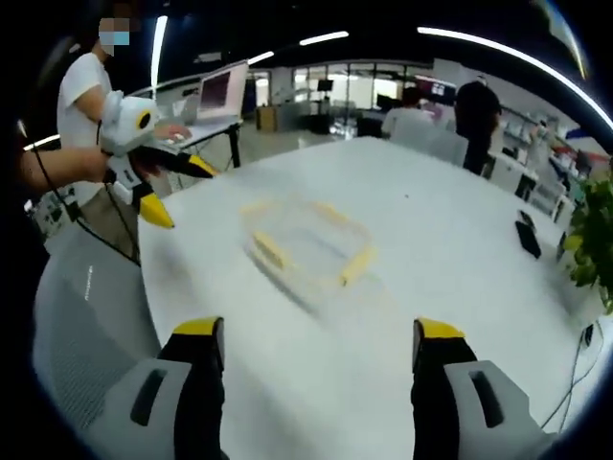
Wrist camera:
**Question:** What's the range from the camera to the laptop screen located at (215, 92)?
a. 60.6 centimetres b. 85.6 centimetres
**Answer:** a.

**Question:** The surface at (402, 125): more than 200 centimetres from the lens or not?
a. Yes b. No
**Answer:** b.

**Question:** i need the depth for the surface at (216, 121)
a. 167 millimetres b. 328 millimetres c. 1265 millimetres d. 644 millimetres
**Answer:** d.

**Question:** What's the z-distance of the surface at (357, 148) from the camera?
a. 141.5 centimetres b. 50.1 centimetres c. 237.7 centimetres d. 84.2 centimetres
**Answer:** d.

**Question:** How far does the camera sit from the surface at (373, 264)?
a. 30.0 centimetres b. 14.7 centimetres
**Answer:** a.

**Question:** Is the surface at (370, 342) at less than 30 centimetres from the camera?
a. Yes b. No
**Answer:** a.

